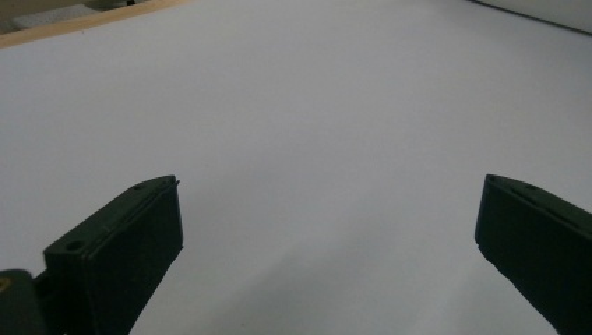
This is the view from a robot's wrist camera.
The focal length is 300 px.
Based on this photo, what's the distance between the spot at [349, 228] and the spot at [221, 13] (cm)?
~28.9 cm
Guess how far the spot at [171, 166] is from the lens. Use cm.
Approximately 17.8 cm.
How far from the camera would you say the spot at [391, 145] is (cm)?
Around 19.2 cm.
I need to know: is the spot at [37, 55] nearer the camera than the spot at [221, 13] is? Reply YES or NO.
YES.
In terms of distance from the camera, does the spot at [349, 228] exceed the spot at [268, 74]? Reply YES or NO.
NO.
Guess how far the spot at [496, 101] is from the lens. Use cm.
22.7 cm.
